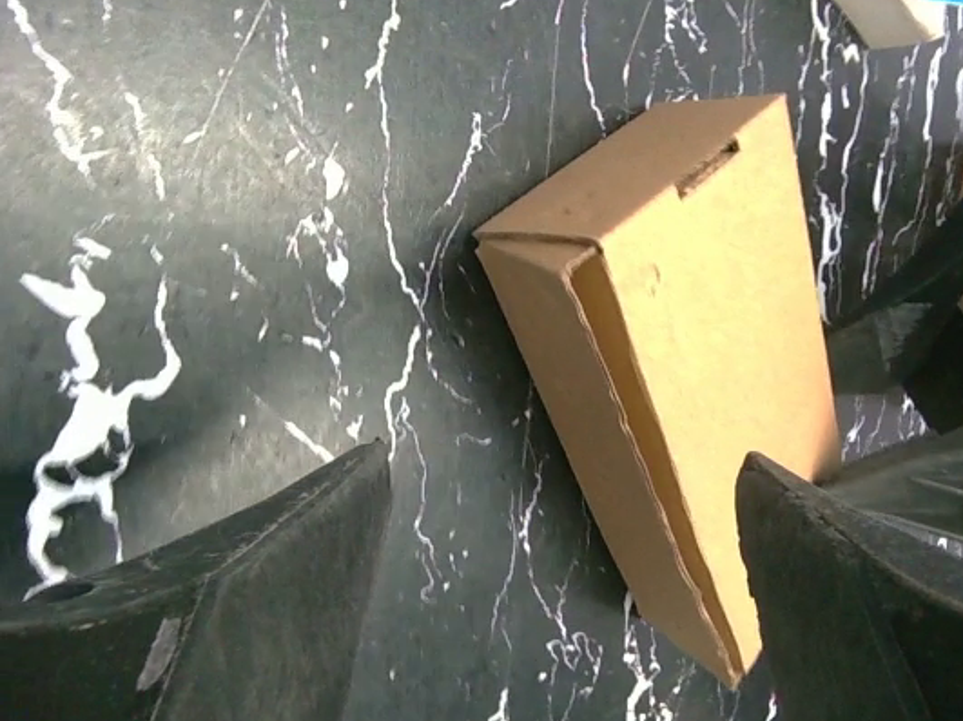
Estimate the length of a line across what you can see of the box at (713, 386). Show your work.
Real span: about 10.1 cm
Opposite edges: (566, 451), (822, 340)
Apparent span = sqrt((822 - 566)^2 + (451 - 340)^2) = 279 px
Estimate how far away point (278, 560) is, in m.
0.093
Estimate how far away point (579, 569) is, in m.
0.263
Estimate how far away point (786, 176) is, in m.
0.219
